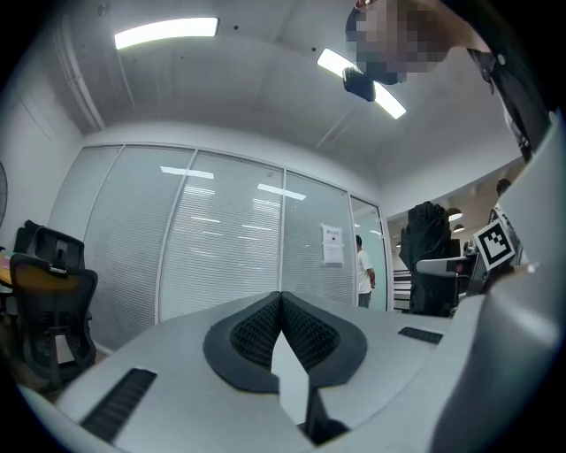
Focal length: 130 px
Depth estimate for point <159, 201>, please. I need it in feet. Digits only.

3.0

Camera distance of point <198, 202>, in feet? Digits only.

3.4

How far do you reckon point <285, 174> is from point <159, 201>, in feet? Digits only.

4.2

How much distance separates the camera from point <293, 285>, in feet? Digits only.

3.8

